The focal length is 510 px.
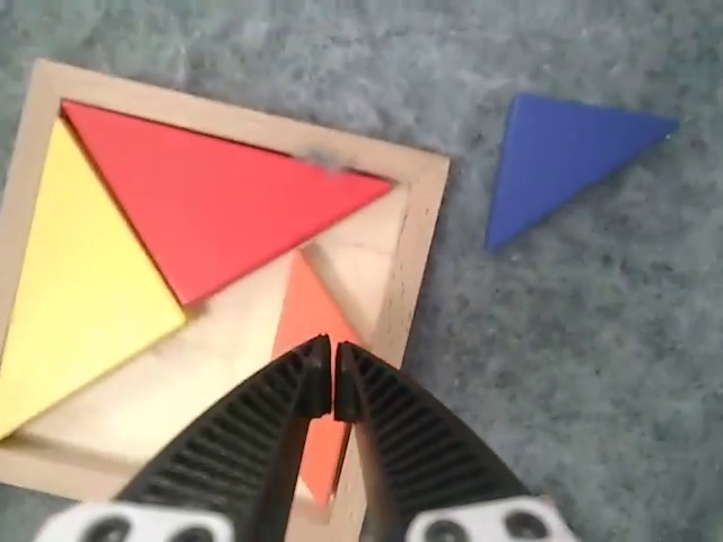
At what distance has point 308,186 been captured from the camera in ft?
0.493

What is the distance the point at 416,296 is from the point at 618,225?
0.216 ft

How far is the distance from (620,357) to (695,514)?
0.055 m

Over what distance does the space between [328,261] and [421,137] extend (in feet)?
0.156

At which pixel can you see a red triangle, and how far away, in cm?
(221, 198), 15.1 cm

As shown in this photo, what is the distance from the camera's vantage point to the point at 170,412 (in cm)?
16.0

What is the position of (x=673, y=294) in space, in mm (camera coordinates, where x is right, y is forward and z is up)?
(96, 156, -9)

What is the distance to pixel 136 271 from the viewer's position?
0.152 m

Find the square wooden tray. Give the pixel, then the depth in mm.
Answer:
(420,242), 150 mm

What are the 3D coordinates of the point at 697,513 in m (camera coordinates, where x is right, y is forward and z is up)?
(0.106, 0.158, -0.077)

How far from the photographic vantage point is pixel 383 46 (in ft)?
0.514

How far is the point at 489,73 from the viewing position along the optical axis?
15.6cm

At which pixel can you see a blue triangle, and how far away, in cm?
[552, 164], 14.9 cm

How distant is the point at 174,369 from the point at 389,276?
73mm

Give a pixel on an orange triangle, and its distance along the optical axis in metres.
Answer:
(302, 311), 0.156 metres

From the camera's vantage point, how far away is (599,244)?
157 millimetres

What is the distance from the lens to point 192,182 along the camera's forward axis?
151 millimetres

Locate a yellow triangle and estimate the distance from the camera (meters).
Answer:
[79, 294], 0.153 meters

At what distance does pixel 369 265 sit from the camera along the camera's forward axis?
0.154m
